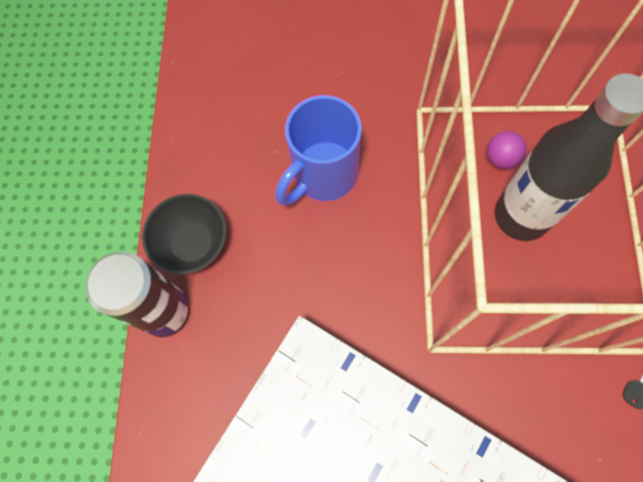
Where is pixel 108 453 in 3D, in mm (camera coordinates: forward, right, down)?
(1156, -436, 436)

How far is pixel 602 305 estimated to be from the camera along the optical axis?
343 mm

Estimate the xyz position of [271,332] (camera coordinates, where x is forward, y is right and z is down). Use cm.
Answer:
(56.8, -5.1, 9.2)

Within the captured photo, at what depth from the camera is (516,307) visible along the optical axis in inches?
13.57

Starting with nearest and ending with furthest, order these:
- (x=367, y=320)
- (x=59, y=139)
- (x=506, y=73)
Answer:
(x=367, y=320) → (x=506, y=73) → (x=59, y=139)

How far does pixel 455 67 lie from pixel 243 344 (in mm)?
393

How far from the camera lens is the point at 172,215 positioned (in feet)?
1.954

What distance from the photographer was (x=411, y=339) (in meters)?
0.561

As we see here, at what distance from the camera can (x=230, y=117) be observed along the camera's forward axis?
0.644 m

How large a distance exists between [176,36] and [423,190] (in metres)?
0.352

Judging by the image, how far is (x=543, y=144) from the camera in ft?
1.509

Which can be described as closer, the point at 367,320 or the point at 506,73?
the point at 367,320

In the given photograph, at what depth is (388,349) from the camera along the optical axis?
0.559m

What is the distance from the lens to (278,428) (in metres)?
0.488

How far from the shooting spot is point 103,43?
1.461m

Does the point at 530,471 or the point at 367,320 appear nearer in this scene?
the point at 530,471

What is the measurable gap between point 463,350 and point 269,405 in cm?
19.5

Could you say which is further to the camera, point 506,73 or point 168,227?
point 506,73

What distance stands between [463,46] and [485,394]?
12.72 inches

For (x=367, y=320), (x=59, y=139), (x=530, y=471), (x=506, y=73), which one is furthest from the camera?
(x=59, y=139)

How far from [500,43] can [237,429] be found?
20.23 inches

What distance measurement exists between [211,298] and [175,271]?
4.9 centimetres

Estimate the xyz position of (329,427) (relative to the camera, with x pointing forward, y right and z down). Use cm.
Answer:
(48.7, 0.7, 16.0)
